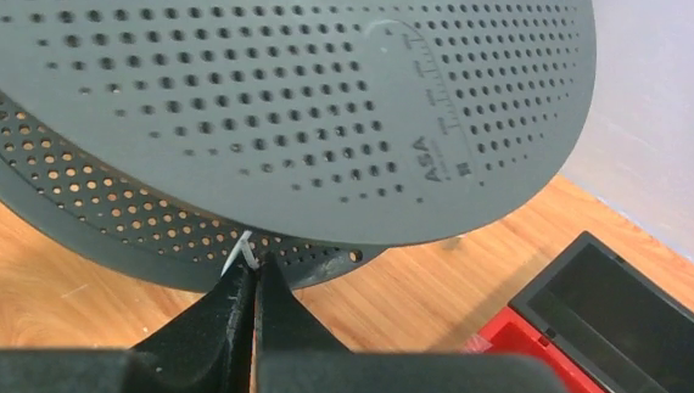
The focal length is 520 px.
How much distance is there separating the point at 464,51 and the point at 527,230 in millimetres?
471

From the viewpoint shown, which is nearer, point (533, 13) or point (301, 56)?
point (301, 56)

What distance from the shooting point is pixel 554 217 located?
1.960 feet

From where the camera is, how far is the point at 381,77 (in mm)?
120

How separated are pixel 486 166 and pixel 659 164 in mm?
522

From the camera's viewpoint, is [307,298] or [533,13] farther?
[307,298]

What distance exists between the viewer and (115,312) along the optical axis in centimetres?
41.5

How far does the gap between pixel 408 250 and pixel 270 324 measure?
0.44m

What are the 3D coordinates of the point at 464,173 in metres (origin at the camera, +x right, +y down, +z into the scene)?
(0.027, -0.005, 0.126)

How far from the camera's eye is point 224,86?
0.322 feet

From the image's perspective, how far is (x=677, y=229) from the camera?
1.942 feet

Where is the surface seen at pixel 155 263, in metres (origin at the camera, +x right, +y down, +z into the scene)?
(-0.060, 0.021, 0.157)

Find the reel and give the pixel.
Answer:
[229,78]

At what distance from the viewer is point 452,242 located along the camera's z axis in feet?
1.79

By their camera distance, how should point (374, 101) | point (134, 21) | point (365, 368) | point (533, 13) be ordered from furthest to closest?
point (533, 13) → point (374, 101) → point (134, 21) → point (365, 368)

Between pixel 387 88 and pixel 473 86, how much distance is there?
1.08 inches

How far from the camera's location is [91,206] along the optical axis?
15.1 centimetres

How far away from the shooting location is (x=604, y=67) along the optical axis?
1.836 feet
